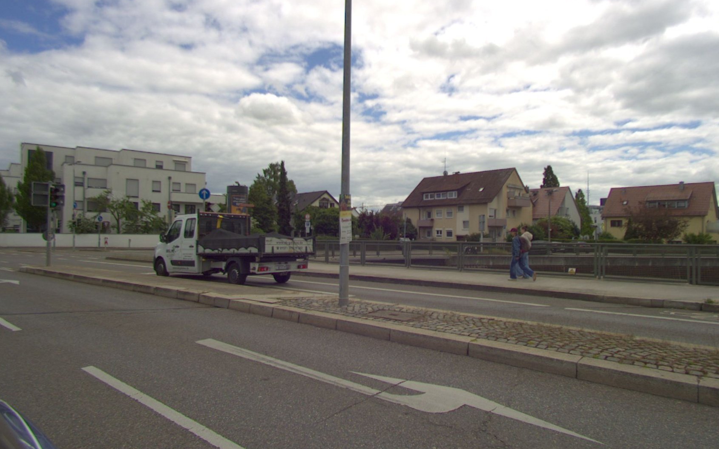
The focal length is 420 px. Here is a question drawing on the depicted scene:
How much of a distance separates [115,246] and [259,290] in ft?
157

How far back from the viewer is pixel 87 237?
5027cm

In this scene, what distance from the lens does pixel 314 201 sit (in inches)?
3151

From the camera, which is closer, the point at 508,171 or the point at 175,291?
the point at 175,291

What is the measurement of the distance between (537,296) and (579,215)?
74.7 meters

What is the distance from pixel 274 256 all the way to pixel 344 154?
4.77 metres

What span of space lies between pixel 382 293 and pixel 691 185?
72.3 metres

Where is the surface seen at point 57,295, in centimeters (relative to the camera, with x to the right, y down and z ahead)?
(-741, 170, 1061)

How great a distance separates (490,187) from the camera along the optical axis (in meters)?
57.3

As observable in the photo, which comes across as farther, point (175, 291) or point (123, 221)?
point (123, 221)

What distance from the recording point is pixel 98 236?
50.3 metres

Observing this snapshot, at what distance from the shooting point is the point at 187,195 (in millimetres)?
58455

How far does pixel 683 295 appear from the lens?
984 cm

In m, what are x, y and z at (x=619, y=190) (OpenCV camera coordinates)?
(43.94, -5.56, 70.84)

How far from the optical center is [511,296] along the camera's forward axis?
1101cm

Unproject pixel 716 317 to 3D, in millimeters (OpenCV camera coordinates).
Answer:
(6752, 1713, 7895)

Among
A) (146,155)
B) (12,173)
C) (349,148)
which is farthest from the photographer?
(12,173)

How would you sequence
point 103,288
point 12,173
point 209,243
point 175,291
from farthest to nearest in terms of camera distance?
point 12,173 > point 209,243 > point 103,288 > point 175,291

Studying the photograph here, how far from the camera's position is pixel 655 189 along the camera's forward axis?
66.8 m

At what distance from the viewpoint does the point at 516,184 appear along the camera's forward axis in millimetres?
58677

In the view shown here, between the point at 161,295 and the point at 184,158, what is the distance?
56.0 m

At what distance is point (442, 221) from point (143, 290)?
2094 inches
